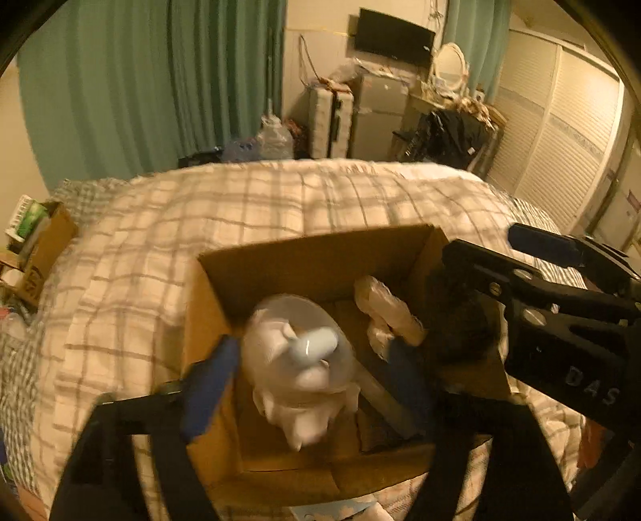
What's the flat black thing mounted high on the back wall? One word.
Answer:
Television
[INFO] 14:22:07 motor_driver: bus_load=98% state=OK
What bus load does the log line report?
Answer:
The reported bus load is 98%.
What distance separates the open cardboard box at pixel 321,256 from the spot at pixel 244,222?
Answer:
Approximately 15.9 centimeters.
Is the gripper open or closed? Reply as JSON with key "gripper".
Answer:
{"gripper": "open"}
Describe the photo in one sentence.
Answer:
A wide-angle wrist or gripper camera view of a bedroom, with black gripper jaws around an open cardboard box holding plastic-wrapped items on a plaid-covered bed.
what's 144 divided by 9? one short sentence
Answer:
144 divided by 9 is 16.
